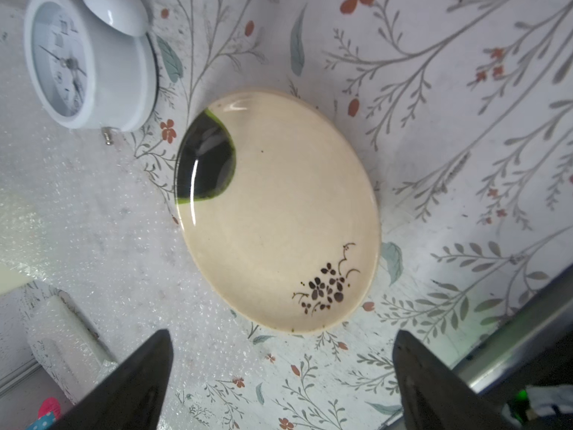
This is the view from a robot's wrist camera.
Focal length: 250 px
Operator: Would a rightward sideways sweep of the gripper, in the camera's view, be the direction that could clip the white alarm clock?
Robot: no
Operator: Suppose the bubble wrap near (56, 196) gets flicked horizontally so it crosses the whole picture before leaving. Does it go right or left?
Robot: right
Operator: If the camera turned toward the white alarm clock and badly overshot, from which edge of the view would the white alarm clock leave, left or right?
Robot: right
Operator: Suppose the bubble wrap near (56, 196) gets bumped leftward in the photo. Does that move it toward the centre?
Robot: no
